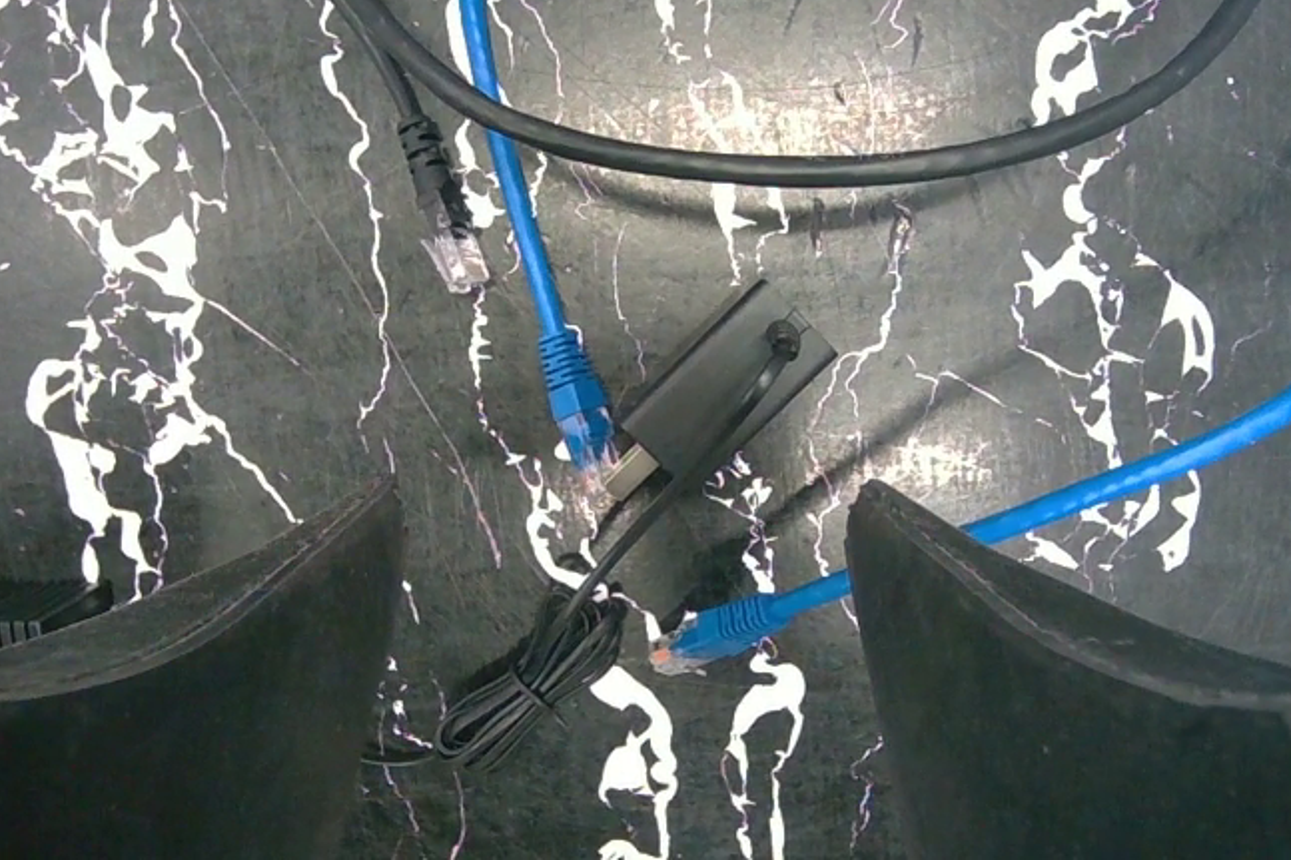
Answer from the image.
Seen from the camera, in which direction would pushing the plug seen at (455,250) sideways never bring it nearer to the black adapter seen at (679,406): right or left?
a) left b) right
a

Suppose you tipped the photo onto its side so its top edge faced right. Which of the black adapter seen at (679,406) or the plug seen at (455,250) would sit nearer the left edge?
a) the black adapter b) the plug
a

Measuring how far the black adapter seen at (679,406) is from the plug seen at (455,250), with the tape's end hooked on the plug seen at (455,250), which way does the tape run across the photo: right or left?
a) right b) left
a

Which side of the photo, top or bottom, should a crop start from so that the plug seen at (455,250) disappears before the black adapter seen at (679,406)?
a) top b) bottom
a

